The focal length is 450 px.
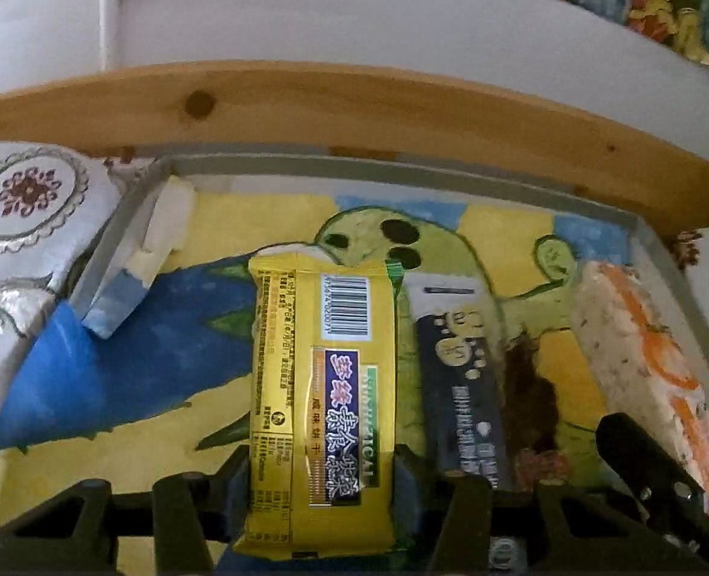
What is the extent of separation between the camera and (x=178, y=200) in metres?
0.268

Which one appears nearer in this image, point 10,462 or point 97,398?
point 10,462

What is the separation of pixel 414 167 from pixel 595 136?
0.446ft

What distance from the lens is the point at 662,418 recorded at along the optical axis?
0.407 ft

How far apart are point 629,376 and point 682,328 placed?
14.3 cm

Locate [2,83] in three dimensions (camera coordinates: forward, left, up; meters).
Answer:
(0.278, 0.305, 0.200)

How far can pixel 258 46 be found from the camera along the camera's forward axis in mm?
300

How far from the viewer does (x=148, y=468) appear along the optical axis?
0.159 meters

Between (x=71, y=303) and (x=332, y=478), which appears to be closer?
(x=332, y=478)

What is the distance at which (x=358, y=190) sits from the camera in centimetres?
29.1

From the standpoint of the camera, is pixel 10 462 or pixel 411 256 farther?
pixel 411 256

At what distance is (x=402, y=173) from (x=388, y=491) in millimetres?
212

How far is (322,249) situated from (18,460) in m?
0.196

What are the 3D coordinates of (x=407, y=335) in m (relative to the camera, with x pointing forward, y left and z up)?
(0.222, -0.027, -0.023)

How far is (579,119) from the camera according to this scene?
26.8 centimetres

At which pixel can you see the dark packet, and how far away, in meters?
(461,388), 0.192 meters

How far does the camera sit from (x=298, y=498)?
0.408ft

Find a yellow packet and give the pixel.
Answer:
(322, 406)

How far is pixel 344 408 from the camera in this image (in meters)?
0.137
